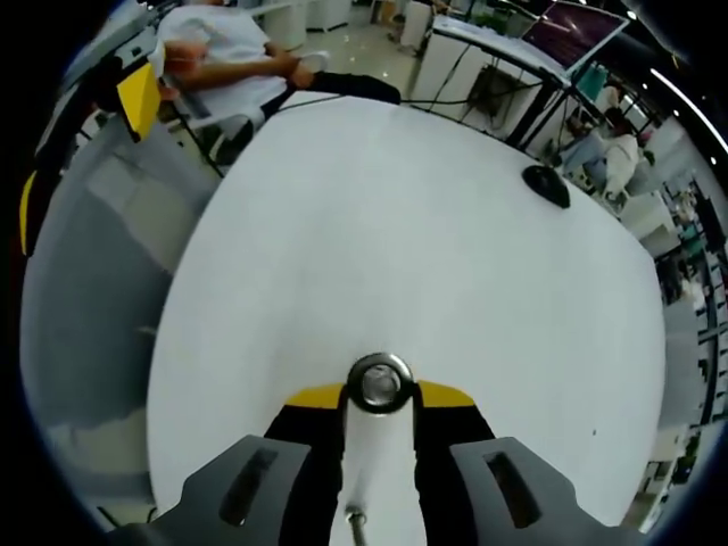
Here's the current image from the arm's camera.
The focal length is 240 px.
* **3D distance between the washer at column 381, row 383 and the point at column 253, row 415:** 12.9 centimetres.
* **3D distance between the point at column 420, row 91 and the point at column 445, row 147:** 199.2 centimetres.
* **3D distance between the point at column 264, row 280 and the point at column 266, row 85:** 75.8 centimetres.
